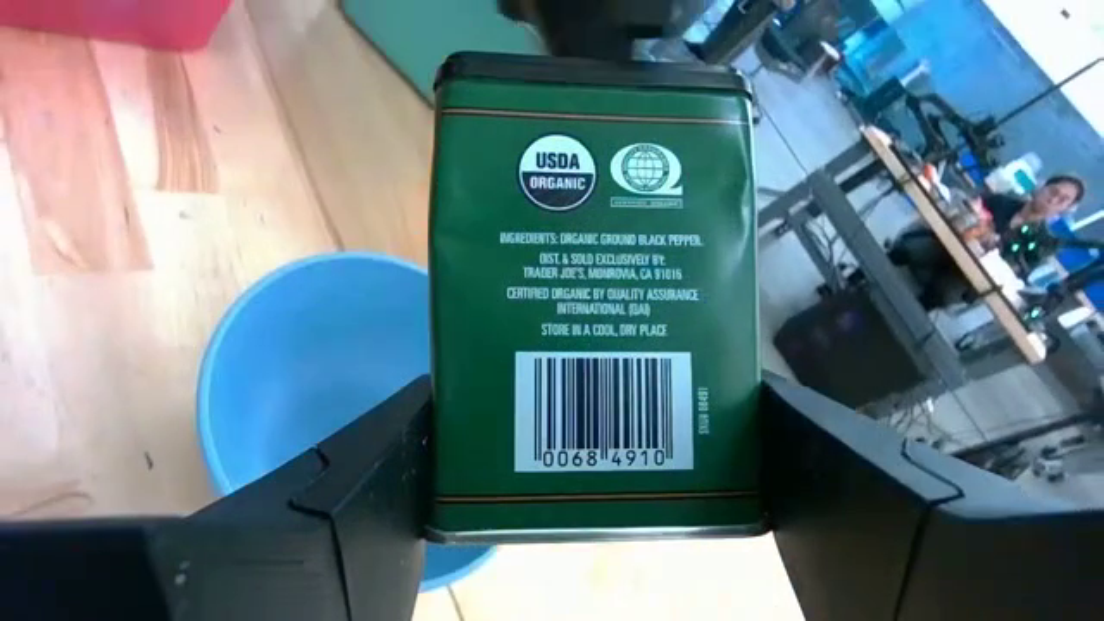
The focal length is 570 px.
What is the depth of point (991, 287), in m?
2.39
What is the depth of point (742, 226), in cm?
9.7
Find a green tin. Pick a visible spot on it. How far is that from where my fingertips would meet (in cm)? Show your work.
Where the fingertips would meet: at (604, 401), depth ~ 10.9 cm
Green tin: at (595, 290), depth ~ 9.3 cm
Forward = object depth - fingertip depth = 9.3 - 10.9 = -1.6 cm
Right of the fingertips ~ -0.3 cm
Down from the fingertips ~ -2.1 cm
Total distance = sqrt(forward**2 + right**2 + down**2) = sqrt((-1.6)**2 + (-0.3)**2 + (-2.1)**2) = 2.7 cm
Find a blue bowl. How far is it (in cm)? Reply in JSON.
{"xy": [319, 342], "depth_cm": 27.7}
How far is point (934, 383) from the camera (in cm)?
242.6
